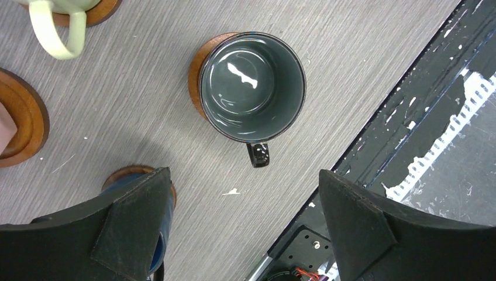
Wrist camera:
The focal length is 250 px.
**Question:** How far across, left or right, is the brown coaster at (x=21, y=100) from the jaws in m? Return JSON. Count left as positive.
**Answer:** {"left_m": 0.232}

**Question:** how far do the fingers have to go forward to get to the brown coaster at (x=21, y=100)
(in m) Return JSON.
**Answer:** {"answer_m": 0.117}

